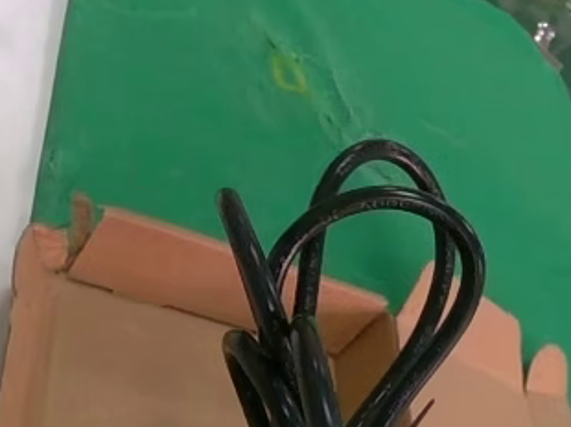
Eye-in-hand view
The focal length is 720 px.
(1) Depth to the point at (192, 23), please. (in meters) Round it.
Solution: I'd say 0.54m.
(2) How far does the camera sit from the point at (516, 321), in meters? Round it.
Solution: The camera is 0.53m from the point at (516, 321).
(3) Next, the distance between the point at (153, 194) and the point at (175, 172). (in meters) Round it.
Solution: About 0.03m, straight-line.
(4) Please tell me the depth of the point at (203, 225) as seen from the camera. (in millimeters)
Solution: About 440mm from the camera.
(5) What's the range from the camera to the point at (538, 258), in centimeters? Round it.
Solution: The camera is 64cm from the point at (538, 258).
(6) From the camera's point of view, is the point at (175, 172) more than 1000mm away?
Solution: no
